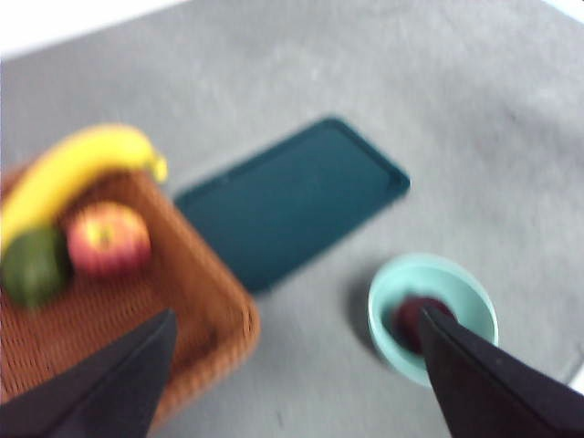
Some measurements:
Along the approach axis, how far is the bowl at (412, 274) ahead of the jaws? 285 mm.
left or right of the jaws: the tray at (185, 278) Confirmed: left.
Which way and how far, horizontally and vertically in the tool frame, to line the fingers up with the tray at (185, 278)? It's 112 mm to the left and 125 mm down.
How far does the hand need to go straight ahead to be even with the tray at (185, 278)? 254 mm more.
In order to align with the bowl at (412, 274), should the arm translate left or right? My answer: right.
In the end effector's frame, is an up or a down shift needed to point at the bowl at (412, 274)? You'd move down.
